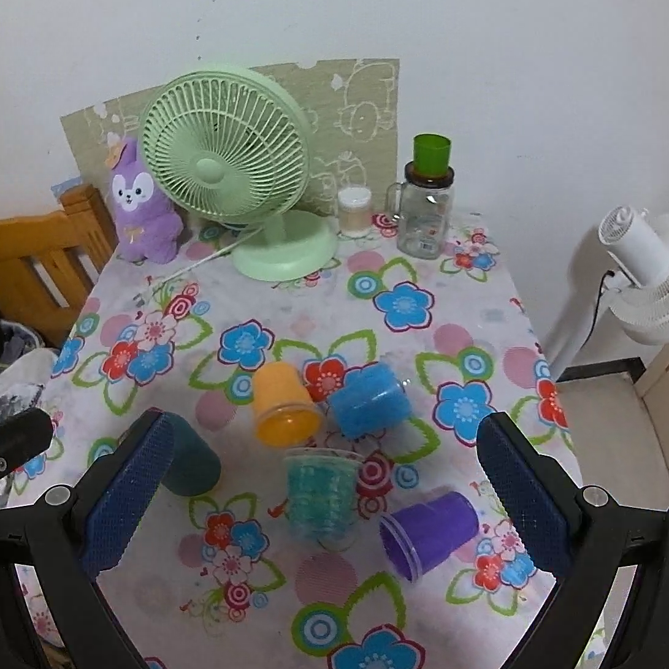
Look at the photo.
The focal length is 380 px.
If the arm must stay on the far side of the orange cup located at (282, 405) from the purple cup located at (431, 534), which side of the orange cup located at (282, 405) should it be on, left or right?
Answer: left
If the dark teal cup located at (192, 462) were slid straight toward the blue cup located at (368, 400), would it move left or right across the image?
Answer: right
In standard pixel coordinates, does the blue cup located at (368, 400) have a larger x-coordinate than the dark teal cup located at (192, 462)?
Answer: yes
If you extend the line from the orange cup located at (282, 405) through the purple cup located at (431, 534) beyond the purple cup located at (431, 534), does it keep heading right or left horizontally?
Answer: right
